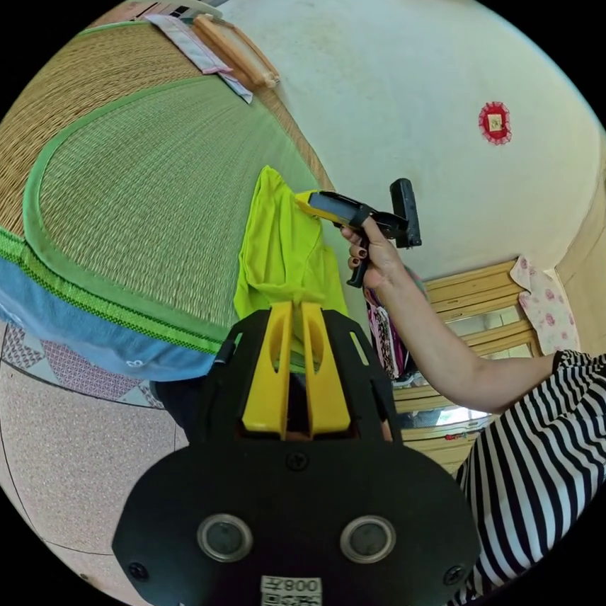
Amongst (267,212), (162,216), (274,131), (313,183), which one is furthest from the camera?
(313,183)

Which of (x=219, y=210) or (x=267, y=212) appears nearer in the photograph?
(x=219, y=210)

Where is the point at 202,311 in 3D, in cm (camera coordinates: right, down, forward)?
(-9.8, 0.7, 17.9)

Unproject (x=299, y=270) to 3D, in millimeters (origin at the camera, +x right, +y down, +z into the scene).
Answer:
(-5, -56, 338)

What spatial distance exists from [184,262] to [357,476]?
0.20 metres

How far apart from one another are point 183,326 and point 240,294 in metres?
0.08

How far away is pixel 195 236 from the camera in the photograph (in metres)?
0.19

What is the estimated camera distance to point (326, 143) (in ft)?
2.77

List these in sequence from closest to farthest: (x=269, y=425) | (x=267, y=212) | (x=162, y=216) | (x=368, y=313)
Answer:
(x=269, y=425)
(x=162, y=216)
(x=267, y=212)
(x=368, y=313)

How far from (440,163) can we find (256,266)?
1304 millimetres

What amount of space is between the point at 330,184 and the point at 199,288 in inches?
43.89

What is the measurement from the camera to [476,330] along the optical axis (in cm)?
144.3

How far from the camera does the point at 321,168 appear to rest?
0.91 metres

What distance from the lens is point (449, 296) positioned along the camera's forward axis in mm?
1655

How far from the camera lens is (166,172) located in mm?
162

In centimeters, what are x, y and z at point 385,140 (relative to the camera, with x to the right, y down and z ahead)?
(43.6, -85.2, 79.0)

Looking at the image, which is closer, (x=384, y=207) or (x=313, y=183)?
(x=313, y=183)

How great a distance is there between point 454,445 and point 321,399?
2020 millimetres

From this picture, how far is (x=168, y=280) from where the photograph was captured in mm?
152

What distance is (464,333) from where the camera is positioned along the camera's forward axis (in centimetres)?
149.8

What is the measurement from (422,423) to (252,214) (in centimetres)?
194.8

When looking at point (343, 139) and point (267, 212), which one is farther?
point (343, 139)

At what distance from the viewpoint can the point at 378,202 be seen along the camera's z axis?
1162 mm
